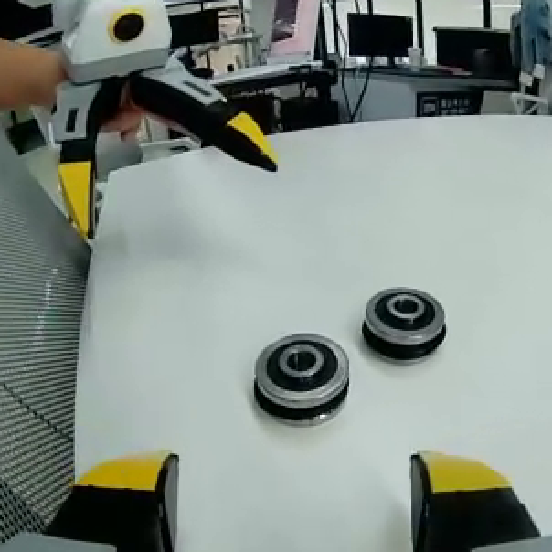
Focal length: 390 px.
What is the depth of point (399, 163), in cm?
46.5
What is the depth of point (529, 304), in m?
0.209
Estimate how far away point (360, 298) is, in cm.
23.3
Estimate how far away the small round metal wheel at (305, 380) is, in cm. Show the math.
Physical size ≈ 4.0 cm
Opposite edges: (254, 380), (348, 380)
Size in pixels = 348 - 254 = 94 px
Distance from the camera = focal length * physical size / size in pixels = 390 * 4.0 / 94 = 16.6 cm
